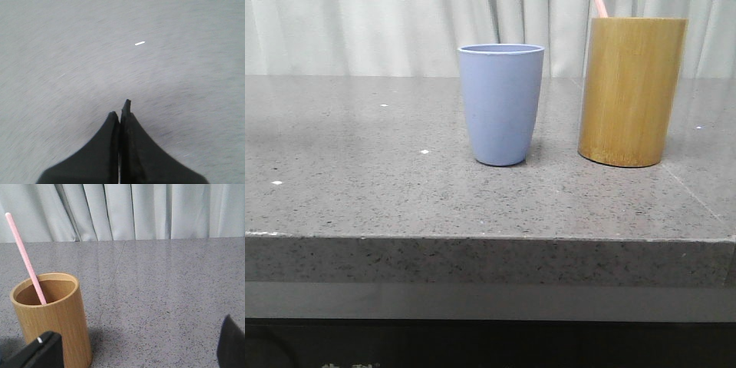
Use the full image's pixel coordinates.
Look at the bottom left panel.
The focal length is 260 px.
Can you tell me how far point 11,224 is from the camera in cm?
34.4

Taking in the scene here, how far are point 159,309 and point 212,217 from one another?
0.40 metres

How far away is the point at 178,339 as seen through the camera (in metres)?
0.41

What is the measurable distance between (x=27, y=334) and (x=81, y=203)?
521mm

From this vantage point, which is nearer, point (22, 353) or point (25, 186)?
point (22, 353)

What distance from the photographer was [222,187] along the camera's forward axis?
69.0 centimetres

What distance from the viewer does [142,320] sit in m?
0.46

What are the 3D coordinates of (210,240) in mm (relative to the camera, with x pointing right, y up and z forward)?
(257, 103, 742)

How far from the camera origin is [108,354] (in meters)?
0.39

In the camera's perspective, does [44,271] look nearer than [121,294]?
No

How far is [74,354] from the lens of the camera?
339mm

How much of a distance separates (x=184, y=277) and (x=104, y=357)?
0.27 m

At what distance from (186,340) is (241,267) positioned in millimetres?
283

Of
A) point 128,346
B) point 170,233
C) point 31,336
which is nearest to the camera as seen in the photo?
point 31,336

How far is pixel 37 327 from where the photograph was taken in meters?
0.30

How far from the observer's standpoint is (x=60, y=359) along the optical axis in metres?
0.11

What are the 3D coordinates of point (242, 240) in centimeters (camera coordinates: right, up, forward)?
(34.0, 10.0, 72.0)
